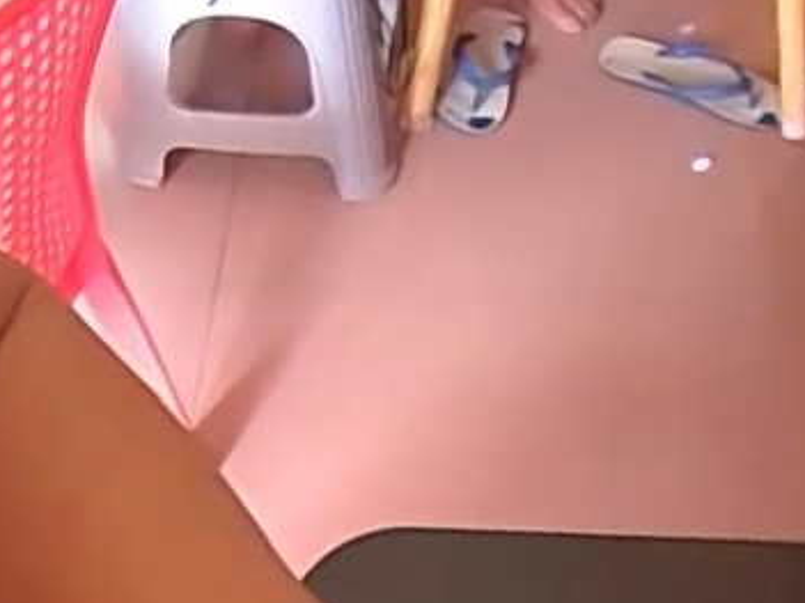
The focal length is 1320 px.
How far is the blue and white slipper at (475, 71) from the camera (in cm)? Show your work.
Edge pixels: (500, 8), (465, 133)
Actual size parallel to the image plane ≈ 16.6 cm
Size in pixels = √((500 − 465)² + (133 − 8)²) = 130 px
Depth = focal length × actual size ÷ size in pixels = 1320 × 16.6 ÷ 130 = 168.6 cm
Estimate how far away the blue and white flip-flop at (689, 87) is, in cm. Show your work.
Edge pixels: (606, 42), (779, 108)
Actual size parallel to the image plane ≈ 23.6 cm
Size in pixels = √((779 − 606)² + (108 − 42)²) = 185 px
Depth = focal length × actual size ÷ size in pixels = 1320 × 23.6 ÷ 185 = 168.4 cm
